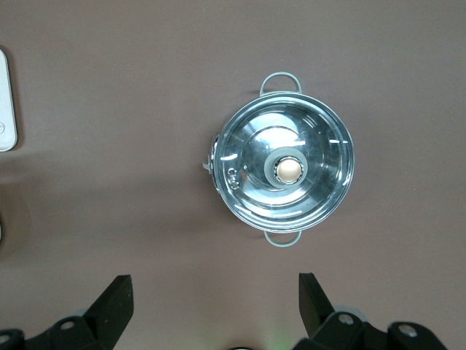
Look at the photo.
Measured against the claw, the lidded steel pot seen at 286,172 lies right.
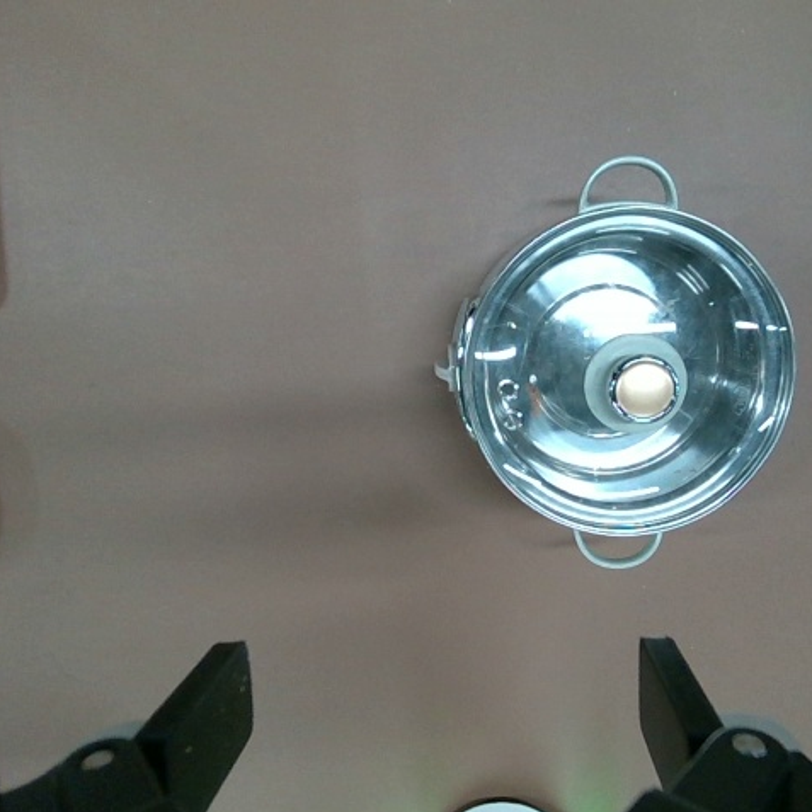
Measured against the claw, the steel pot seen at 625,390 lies right.
